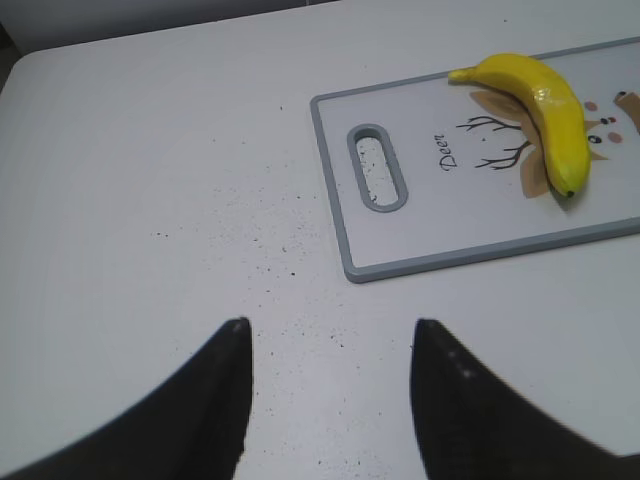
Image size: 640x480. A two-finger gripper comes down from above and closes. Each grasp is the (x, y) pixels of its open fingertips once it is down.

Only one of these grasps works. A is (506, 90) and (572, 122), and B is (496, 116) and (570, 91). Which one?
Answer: B

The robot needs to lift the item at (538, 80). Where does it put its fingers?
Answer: [[507, 126], [598, 150]]

